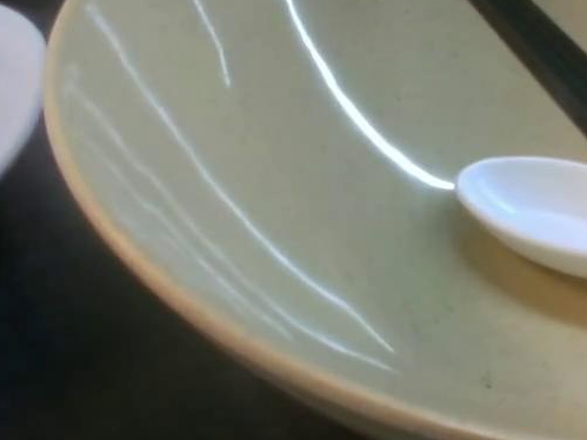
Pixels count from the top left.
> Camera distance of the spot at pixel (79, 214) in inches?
12.4
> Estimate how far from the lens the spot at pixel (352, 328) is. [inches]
9.7
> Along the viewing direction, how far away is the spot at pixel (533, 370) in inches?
9.4
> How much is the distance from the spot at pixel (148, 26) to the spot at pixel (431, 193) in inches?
3.5
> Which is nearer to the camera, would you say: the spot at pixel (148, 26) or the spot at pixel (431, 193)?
spot at pixel (148, 26)
